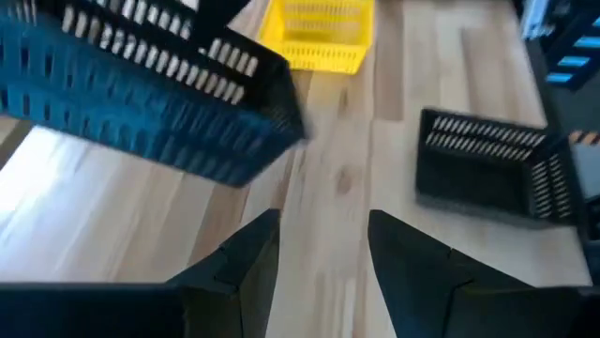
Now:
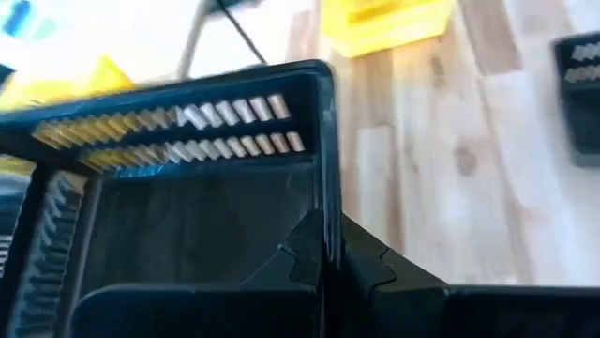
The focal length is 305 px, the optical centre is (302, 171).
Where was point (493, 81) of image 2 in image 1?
[380, 124]
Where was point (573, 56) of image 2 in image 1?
[434, 124]
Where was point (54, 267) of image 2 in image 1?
out of view
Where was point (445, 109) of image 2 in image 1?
[340, 136]
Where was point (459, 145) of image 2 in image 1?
[342, 170]
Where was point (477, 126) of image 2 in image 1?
[360, 156]
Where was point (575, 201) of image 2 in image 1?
hidden
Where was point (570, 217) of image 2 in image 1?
hidden
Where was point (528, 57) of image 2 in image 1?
[407, 115]
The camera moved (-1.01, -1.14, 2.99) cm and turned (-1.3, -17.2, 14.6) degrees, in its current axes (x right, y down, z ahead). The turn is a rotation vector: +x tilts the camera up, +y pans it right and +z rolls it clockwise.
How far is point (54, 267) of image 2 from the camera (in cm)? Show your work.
Same point in image 1: out of view, so can't triangulate
Depth by eye ≈ 16.9 cm
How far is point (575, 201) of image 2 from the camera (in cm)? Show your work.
Same point in image 1: hidden, so can't triangulate
Depth by eye ≈ 25.6 cm
